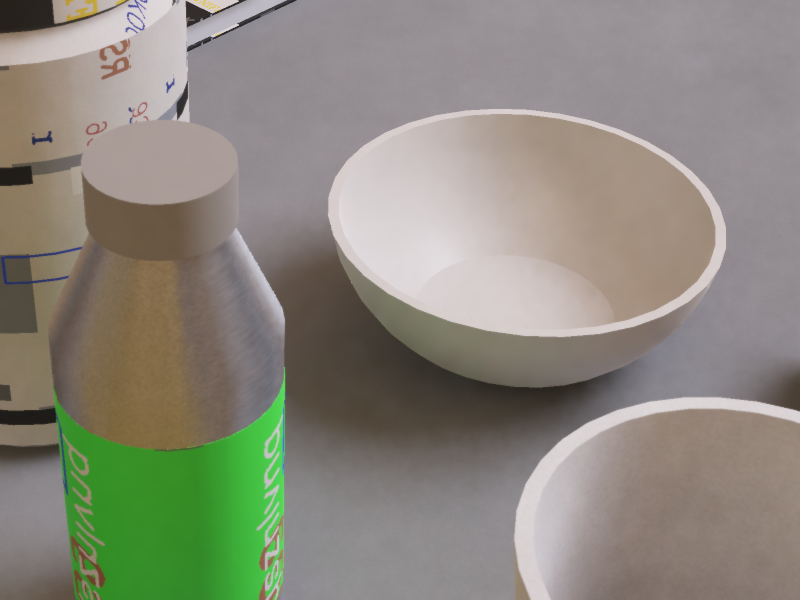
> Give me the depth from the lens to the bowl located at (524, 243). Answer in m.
0.514 meters
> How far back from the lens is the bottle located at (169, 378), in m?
0.320 meters
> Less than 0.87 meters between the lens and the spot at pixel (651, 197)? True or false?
true
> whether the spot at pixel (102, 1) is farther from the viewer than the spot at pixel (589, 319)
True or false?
false
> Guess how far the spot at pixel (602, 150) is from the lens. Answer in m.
0.507 meters
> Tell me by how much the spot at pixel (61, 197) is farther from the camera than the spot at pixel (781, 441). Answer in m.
0.096 meters
